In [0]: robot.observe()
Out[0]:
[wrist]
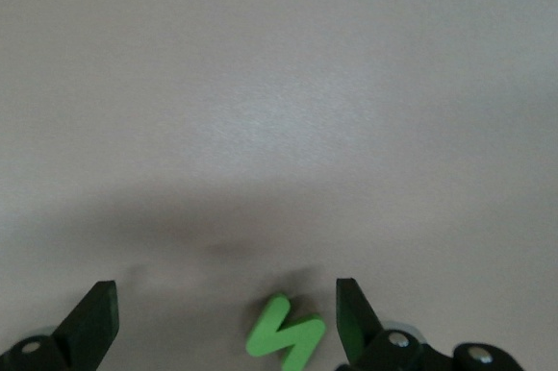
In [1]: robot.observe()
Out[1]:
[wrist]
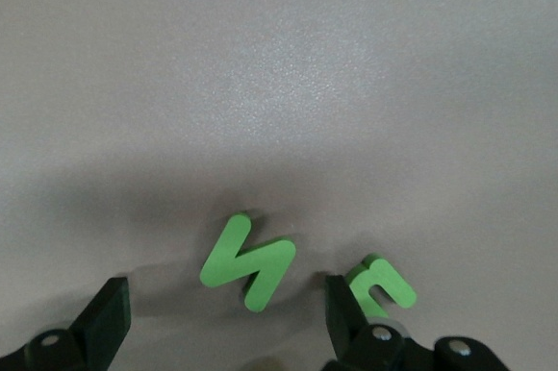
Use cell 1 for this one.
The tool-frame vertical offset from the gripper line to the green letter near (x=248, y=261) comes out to 2cm up.
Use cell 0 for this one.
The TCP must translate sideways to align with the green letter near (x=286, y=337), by 3cm to the right.
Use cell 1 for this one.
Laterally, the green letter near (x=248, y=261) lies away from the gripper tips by 1cm to the right.
